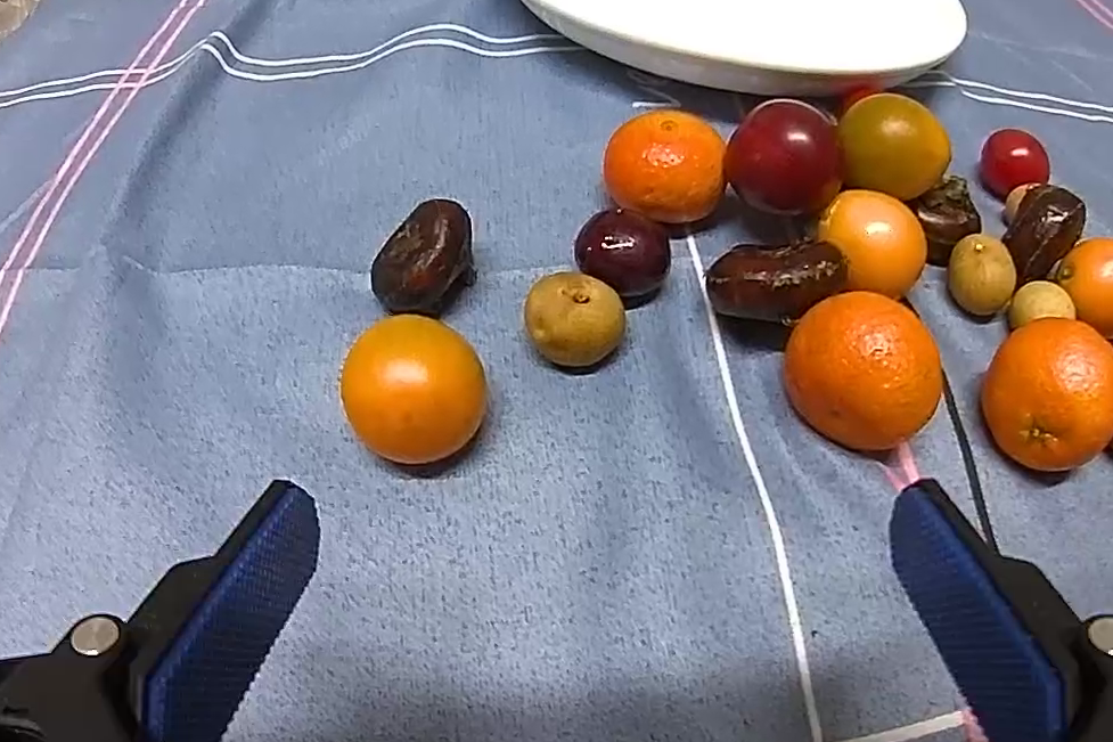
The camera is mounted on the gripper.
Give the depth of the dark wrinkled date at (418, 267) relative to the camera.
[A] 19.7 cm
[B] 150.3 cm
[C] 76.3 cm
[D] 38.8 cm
A
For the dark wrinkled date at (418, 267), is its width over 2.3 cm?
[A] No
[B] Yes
B
